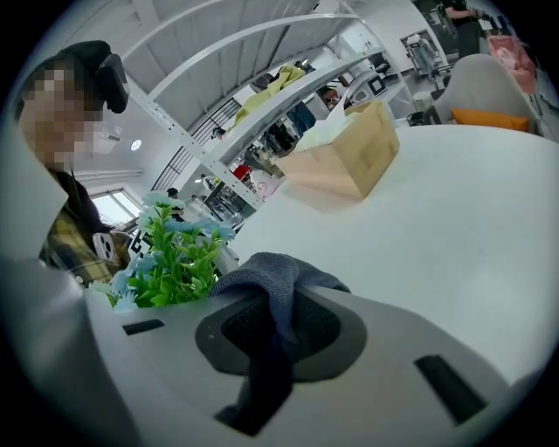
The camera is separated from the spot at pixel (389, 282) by 8 centimeters.
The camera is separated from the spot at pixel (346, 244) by 13 centimeters.
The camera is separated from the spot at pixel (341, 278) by 11 centimeters.
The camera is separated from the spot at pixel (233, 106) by 524 centimeters.
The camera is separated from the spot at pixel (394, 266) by 8 centimeters.
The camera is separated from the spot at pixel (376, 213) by 13 centimeters.
